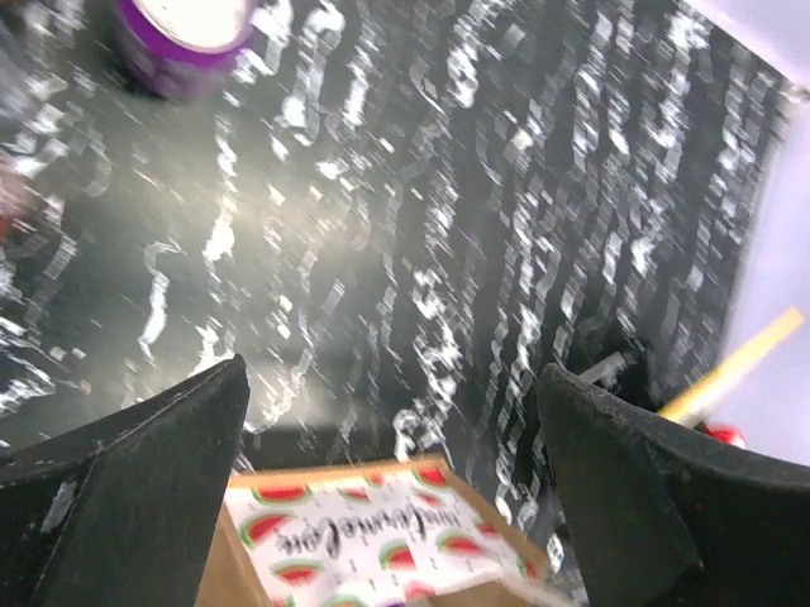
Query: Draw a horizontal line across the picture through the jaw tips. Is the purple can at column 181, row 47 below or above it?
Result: above
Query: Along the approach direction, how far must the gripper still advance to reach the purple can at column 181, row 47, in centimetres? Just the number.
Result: 16
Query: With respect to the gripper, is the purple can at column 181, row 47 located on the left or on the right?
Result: left
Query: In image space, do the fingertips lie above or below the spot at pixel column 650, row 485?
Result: above
